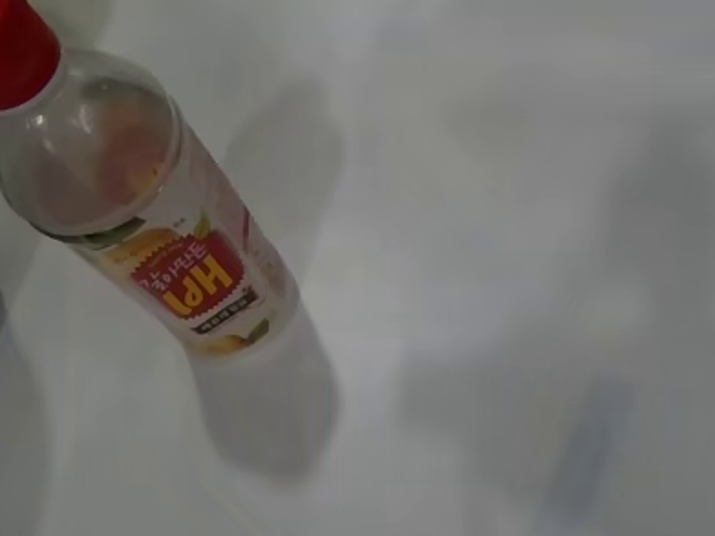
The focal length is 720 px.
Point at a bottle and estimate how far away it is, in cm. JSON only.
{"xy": [108, 161], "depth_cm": 22.9}
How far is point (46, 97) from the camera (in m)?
0.211
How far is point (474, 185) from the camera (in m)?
0.374
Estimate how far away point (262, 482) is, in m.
0.351
